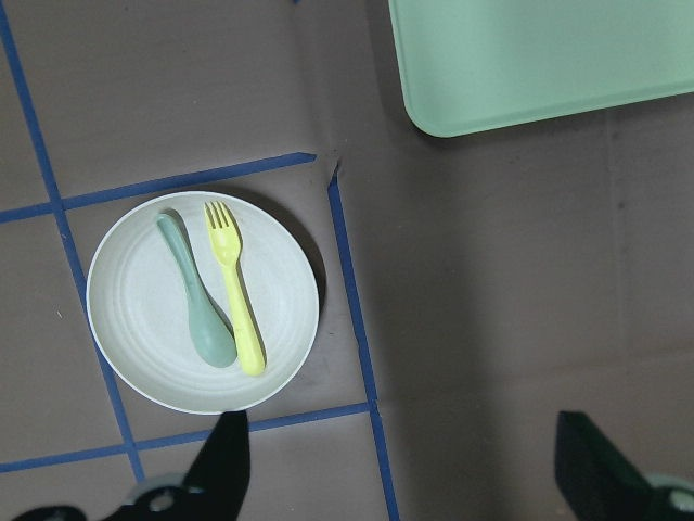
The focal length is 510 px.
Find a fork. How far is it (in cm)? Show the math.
Location: (225, 239)
Opposite edges: (216, 201), (257, 375)
Size in pixels = sqrt((257 - 216)**2 + (375 - 201)**2) = 179 px
Real size ~ 16.2 cm
Distance = focal length * real size / size in pixels = 510 * 16.2 / 179 = 46.2 cm
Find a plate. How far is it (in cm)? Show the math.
Location: (136, 290)
Opposite edges: (87, 302), (318, 302)
Size in pixels = 318 - 87 = 231 px
Real size ~ 20.0 cm
Distance = focal length * real size / size in pixels = 510 * 20.0 / 231 = 44.2 cm
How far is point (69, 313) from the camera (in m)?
0.472
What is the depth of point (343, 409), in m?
0.491
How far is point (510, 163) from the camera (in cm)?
43.8
